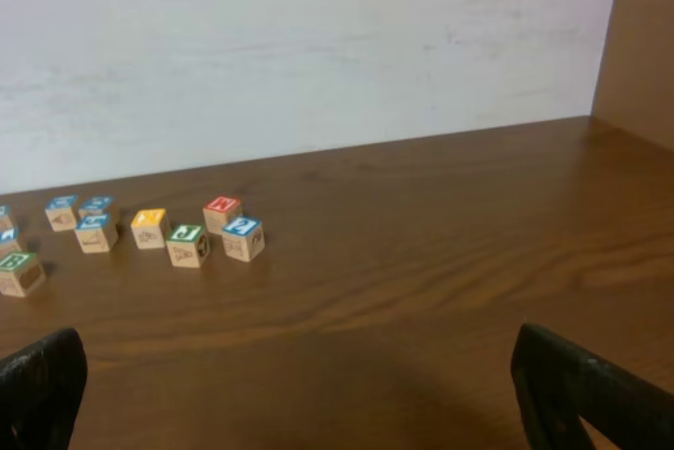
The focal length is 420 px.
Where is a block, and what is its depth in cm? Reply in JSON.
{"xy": [17, 273], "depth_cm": 38.2}
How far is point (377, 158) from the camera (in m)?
0.596
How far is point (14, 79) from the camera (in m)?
0.531
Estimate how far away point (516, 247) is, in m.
0.394
